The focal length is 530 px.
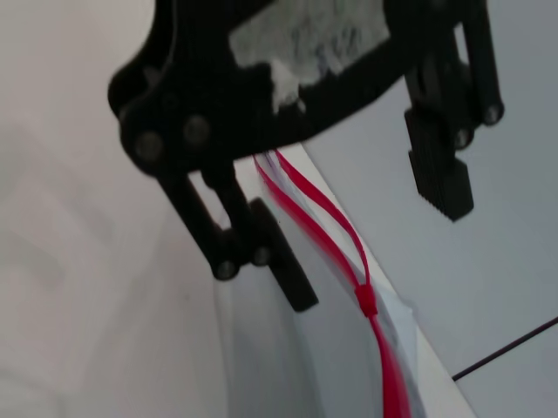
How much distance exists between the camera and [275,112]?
0.068 metres

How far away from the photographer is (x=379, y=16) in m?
0.068

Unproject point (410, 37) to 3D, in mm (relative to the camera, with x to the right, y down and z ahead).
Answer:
(17, -23, 71)

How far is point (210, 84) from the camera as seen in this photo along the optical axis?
0.207 ft

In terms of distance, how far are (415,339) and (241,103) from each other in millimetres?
431

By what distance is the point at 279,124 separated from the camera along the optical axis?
6.9cm

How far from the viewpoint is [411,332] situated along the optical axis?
462 mm

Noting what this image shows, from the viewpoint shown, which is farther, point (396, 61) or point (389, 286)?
point (389, 286)

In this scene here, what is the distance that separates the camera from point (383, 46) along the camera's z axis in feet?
0.231

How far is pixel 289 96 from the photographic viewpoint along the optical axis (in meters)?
0.068

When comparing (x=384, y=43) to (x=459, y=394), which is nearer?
(x=384, y=43)

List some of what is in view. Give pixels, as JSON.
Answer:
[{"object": "small slider", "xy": [366, 300]}, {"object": "red document bag", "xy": [288, 367]}]

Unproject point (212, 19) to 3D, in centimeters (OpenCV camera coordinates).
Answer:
(-0.8, -2.2, 6.0)

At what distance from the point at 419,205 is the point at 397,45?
1.335 feet

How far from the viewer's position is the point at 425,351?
459mm
